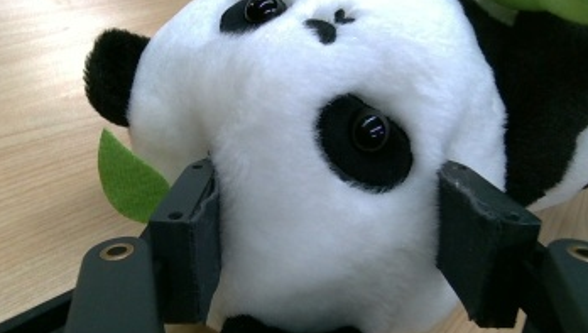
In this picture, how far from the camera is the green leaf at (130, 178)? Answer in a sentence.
That's 125 mm.
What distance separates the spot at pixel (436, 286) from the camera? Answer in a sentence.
The camera is 102 mm from the spot at pixel (436, 286).
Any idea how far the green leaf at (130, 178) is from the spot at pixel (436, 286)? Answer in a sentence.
My estimate is 104 mm.
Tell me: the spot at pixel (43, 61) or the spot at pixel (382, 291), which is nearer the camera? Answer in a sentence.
The spot at pixel (382, 291) is closest.
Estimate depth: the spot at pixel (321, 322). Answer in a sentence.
The depth is 94 mm.
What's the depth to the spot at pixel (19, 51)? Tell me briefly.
Somewhere near 196 mm.
